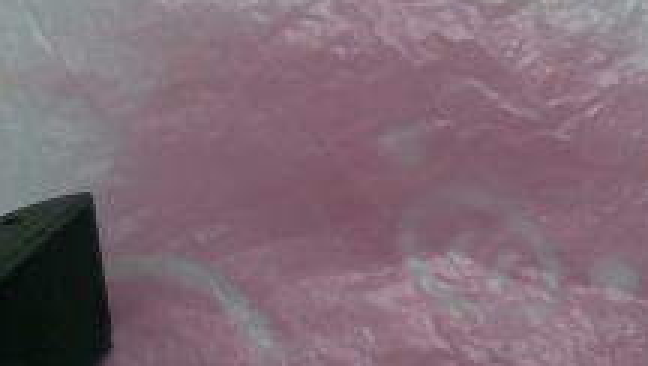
Operator: If I'm looking through this camera, how far away is the spot at pixel <151, 64>? Tell me briefly.
Robot: The depth is 12.2 cm.
Operator: For this image, determine the depth of the bag at <421, 121>. Tell me briefly. If something is missing from the image, reply "not visible".
Robot: Roughly 11.3 cm from the viewpoint.
Operator: distance camera the spot at pixel <607, 295>
Tell me briefly.
Robot: Depth: 10.1 cm.
